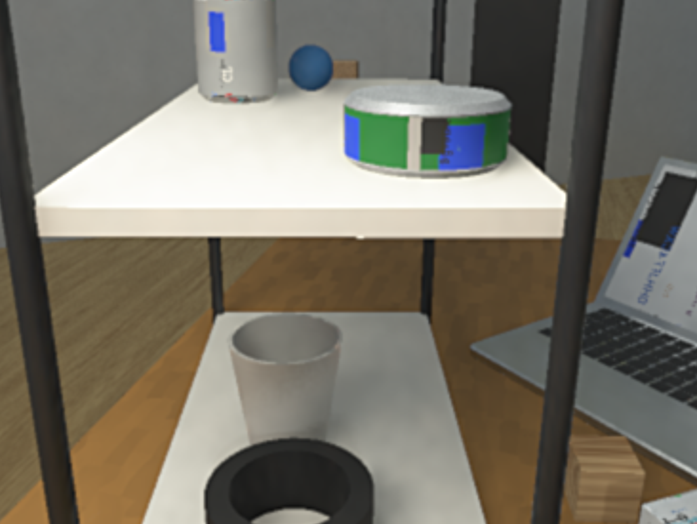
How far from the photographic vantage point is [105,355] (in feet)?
7.22

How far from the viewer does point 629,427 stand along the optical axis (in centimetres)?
60.8

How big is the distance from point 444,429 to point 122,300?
7.111ft

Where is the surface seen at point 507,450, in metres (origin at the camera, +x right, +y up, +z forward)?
(0.130, -0.153, 0.598)

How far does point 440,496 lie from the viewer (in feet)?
1.72

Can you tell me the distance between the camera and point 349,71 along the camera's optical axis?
1.62 metres

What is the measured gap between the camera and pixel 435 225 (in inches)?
11.91

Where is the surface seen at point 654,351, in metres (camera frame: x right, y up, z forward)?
(0.307, -0.090, 0.733)

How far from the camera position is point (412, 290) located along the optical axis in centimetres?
90.8

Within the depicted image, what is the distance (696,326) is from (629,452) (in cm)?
29.1

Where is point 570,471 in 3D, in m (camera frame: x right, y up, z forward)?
(0.162, -0.152, 0.534)

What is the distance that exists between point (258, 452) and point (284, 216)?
24.3 centimetres

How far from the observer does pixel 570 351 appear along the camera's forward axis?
317 mm

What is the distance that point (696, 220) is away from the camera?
31.08 inches

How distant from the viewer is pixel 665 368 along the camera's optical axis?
70.0 centimetres
